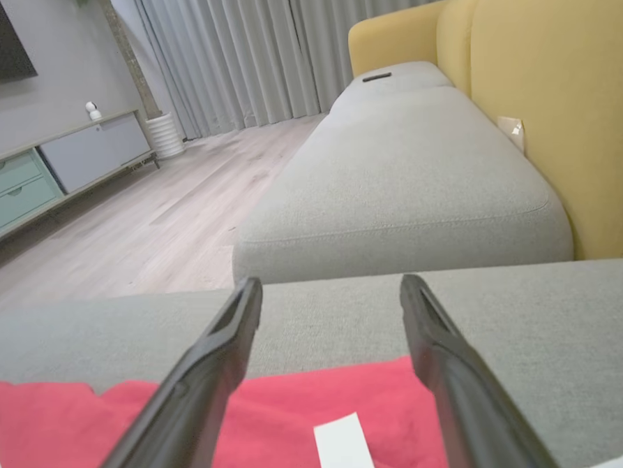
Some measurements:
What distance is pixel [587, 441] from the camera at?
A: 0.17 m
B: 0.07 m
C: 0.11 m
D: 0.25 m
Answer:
A
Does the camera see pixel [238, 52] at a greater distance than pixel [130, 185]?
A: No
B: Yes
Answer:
B
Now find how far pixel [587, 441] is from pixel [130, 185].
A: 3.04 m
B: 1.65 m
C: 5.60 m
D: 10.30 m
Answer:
A
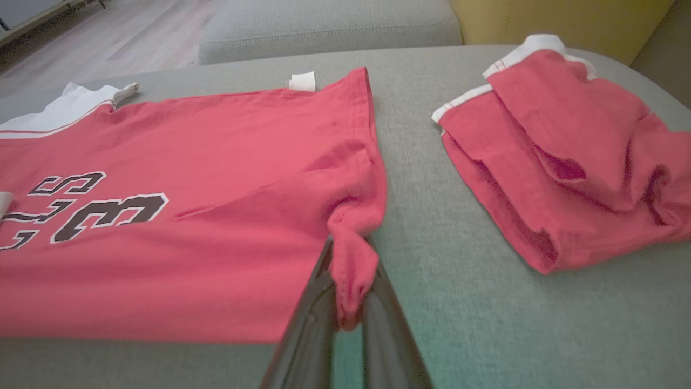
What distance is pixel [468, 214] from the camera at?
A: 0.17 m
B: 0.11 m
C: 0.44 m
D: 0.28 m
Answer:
A
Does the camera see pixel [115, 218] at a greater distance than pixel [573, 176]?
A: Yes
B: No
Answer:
A
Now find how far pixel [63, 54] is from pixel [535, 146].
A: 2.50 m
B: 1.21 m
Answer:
A
